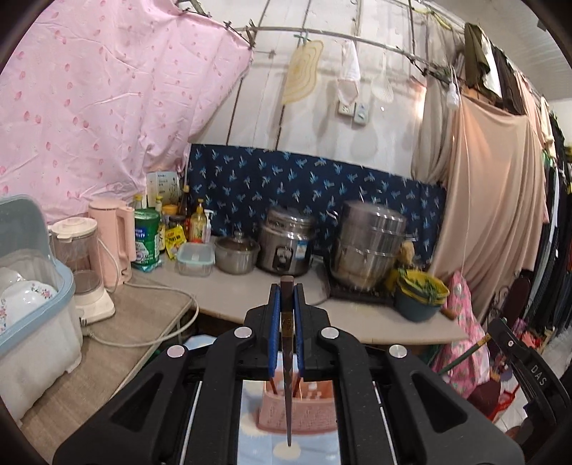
Input: Which is nearer to the camera, would you say: the surface at (383, 285) or the surface at (309, 174)?
Output: The surface at (383, 285)
Input: I need the actual distance from the surface at (383, 285) to the surface at (119, 170), not the on-screen one. Use millimeters.
Output: Approx. 1135 millimeters
Input: What's the camera's distance to the surface at (119, 170) in millimeters?
Output: Approx. 585 millimeters
Input: From the viewpoint of this shot, is the surface at (237, 305) under 400 millimeters away?
Output: No
